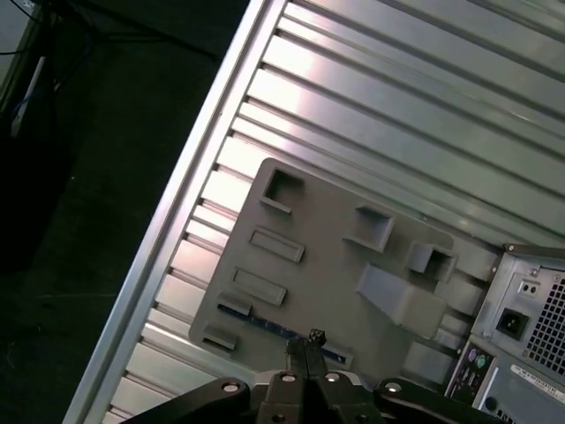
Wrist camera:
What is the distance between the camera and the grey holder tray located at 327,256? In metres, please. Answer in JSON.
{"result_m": 0.363}

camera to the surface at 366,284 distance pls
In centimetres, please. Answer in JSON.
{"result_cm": 34.1}

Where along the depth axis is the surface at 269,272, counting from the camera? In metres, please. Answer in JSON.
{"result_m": 0.361}

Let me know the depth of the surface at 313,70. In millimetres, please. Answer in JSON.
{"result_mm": 373}

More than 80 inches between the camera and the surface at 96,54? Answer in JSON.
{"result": false}

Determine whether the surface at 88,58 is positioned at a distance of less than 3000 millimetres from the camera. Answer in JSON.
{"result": true}

